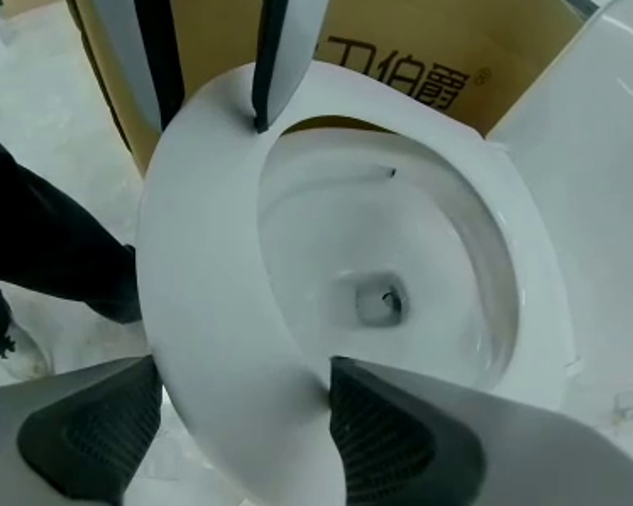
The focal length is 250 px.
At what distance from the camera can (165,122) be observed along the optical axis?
10.2 centimetres

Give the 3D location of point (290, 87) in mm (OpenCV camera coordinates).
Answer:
(-9, -76, 104)

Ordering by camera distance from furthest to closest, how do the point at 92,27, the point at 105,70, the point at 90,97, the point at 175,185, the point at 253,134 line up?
the point at 90,97, the point at 105,70, the point at 92,27, the point at 253,134, the point at 175,185

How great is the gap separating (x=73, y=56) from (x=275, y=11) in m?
1.650

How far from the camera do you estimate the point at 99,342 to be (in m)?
0.428

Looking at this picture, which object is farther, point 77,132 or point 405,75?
point 77,132

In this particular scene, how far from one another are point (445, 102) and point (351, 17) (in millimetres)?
236

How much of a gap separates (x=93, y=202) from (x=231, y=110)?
2.484ft

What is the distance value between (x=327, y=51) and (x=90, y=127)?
92.7 centimetres

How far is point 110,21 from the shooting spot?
5.9 cm

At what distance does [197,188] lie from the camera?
95 mm

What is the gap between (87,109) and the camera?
650mm

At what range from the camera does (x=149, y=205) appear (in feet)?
0.278

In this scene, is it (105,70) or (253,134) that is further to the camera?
(105,70)

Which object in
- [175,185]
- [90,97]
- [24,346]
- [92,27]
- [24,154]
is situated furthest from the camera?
[90,97]

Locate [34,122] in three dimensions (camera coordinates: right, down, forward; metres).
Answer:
(-1.131, -0.537, 0.558)

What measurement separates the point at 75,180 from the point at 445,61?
1010mm

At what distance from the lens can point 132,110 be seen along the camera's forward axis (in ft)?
0.959

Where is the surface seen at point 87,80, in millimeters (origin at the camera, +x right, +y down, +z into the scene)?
(-986, -786, 689)

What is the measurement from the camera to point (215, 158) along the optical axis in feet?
0.360

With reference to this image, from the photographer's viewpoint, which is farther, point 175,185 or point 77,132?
point 77,132

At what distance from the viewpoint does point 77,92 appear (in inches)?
25.88
